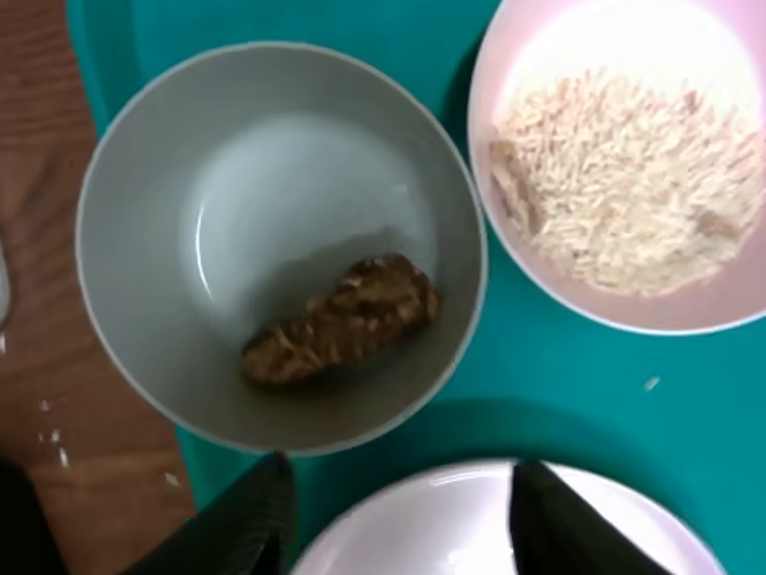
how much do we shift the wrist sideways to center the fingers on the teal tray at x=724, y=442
Probably 128 millimeters right.
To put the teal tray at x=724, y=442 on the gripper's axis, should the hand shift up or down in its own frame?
Shift down.
